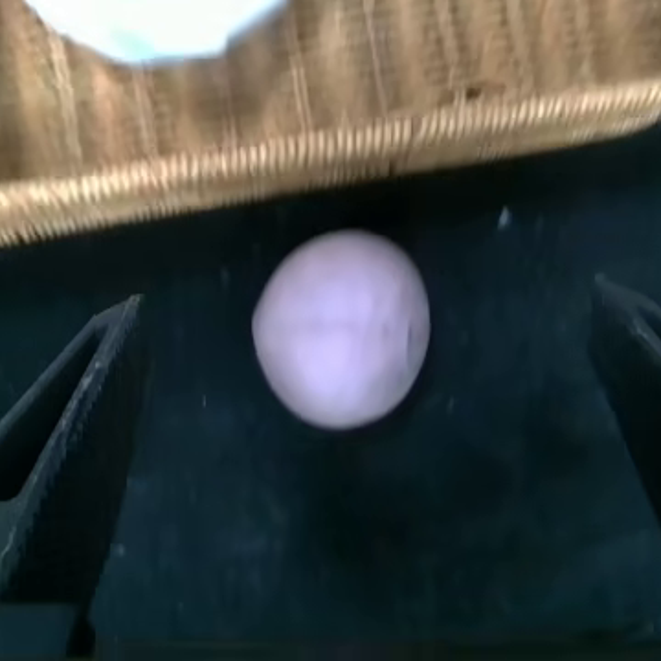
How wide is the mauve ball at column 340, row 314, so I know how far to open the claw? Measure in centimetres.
~6.1 centimetres
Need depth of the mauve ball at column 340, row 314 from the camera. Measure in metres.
~0.195 metres
